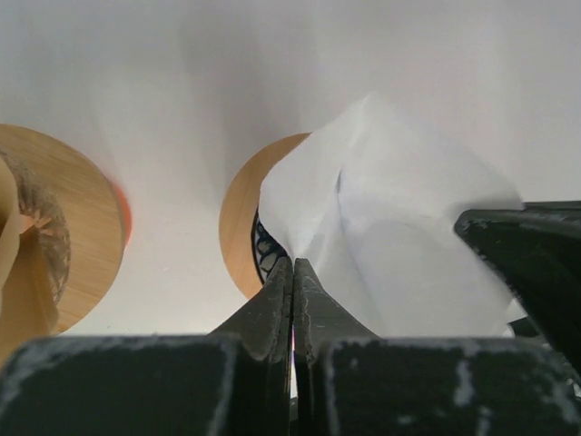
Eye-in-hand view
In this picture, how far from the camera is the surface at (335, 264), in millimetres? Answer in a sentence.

From where the picture was taken, the surface at (335, 264) is about 156 mm away.

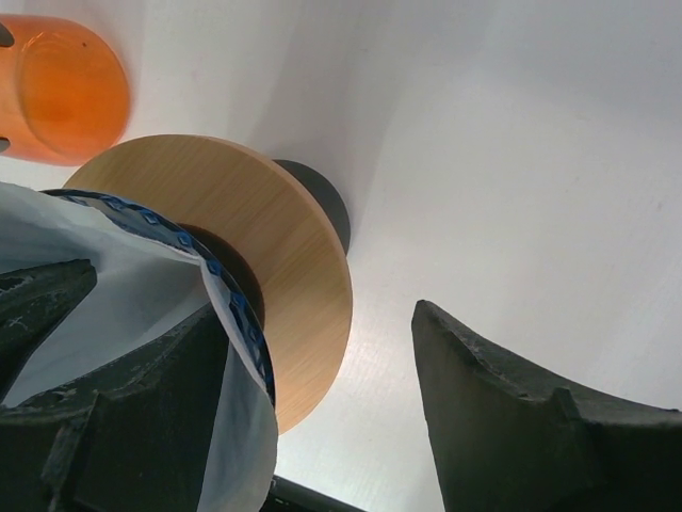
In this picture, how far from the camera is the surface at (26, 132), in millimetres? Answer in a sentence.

From where the picture was taken, the surface at (26, 132) is about 223 mm away.

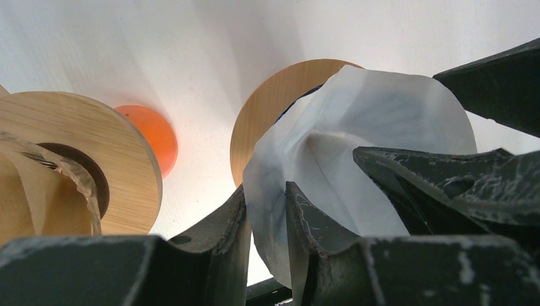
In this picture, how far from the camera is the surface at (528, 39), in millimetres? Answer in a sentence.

From where the picture was taken, the surface at (528, 39) is about 330 mm away.

